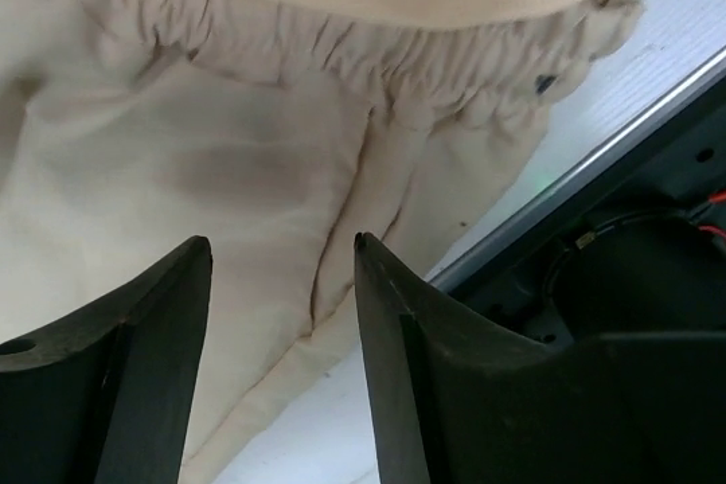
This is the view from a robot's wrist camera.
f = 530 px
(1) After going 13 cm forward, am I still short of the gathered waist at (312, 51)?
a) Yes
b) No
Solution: b)
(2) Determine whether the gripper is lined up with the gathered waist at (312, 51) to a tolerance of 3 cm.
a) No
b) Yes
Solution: b)
